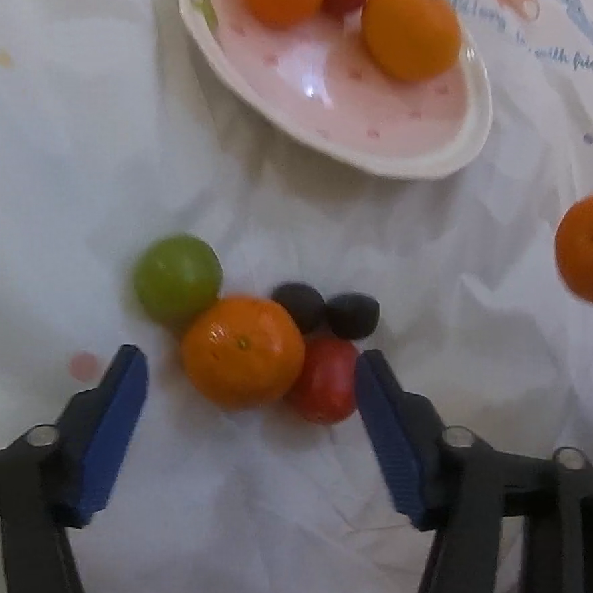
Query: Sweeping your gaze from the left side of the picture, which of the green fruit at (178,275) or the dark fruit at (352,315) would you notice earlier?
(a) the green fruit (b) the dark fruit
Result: (a)
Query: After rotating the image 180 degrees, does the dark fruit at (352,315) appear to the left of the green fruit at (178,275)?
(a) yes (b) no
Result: (a)
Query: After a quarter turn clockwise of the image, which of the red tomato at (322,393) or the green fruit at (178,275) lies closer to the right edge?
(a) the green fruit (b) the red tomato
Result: (a)
